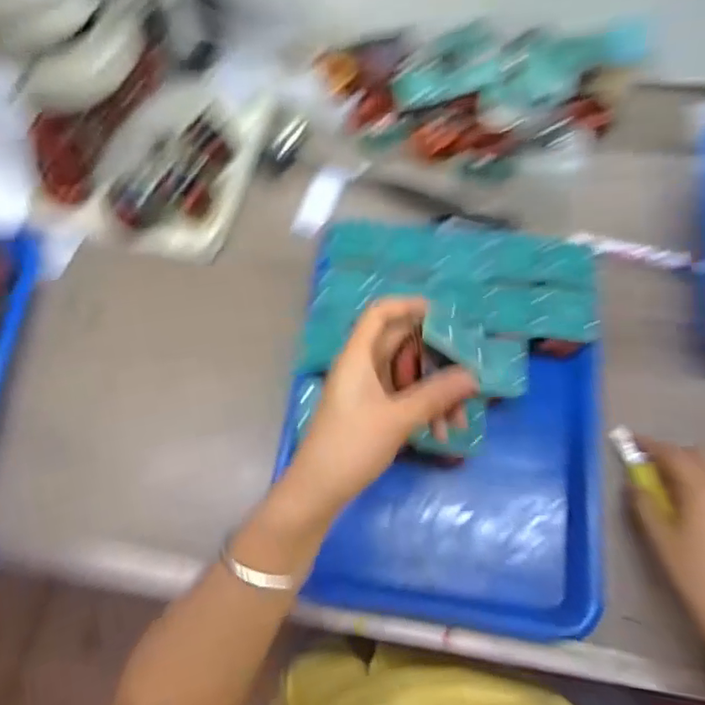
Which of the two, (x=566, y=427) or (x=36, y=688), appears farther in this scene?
(x=36, y=688)

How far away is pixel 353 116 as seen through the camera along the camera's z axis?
583mm

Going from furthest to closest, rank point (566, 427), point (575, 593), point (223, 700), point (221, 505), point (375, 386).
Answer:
point (221, 505), point (566, 427), point (575, 593), point (223, 700), point (375, 386)

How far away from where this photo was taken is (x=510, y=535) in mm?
439

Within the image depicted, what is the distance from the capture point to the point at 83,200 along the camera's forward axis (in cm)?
54.3

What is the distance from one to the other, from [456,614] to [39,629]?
0.986 meters

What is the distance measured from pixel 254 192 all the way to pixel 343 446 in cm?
36.4

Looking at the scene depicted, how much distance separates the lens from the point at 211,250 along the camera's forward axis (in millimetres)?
541

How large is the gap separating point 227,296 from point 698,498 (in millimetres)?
449

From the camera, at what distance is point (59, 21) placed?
0.368 meters

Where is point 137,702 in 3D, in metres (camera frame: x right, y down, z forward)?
(-0.130, 0.212, 0.334)

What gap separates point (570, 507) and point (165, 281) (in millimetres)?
424

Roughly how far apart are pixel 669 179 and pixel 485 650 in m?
0.492

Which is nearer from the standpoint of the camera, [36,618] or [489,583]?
[489,583]

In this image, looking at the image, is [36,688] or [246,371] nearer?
[246,371]

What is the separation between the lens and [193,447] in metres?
0.568

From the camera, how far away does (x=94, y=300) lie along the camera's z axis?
0.530 metres

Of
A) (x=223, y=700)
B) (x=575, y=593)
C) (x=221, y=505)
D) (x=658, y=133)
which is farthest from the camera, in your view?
(x=658, y=133)

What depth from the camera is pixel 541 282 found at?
0.464 meters

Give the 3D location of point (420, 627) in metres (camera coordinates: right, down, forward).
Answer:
(0.050, 0.205, 0.411)

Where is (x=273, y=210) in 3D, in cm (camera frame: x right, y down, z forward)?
(-8.3, -14.9, 57.6)

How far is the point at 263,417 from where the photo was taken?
599 mm

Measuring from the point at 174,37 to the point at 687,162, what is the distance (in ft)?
1.769
